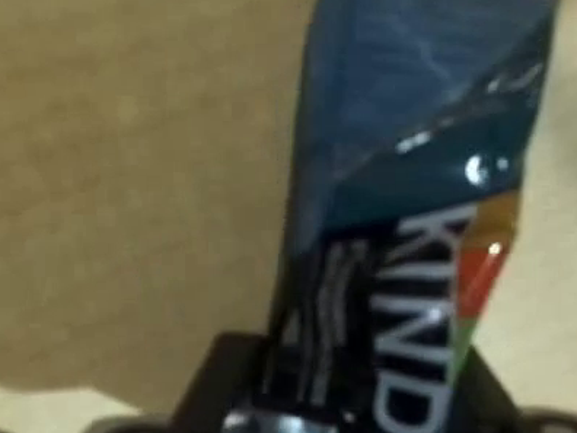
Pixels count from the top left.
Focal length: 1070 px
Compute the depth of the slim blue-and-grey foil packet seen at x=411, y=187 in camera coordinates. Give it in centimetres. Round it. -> 13 cm
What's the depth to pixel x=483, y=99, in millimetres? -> 131 mm
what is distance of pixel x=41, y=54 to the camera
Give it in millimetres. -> 147 mm
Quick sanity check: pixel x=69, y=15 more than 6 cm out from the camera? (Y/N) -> Y
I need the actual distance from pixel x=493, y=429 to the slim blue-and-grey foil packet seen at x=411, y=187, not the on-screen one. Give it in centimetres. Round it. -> 3 cm
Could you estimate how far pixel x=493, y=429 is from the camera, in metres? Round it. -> 0.14 m
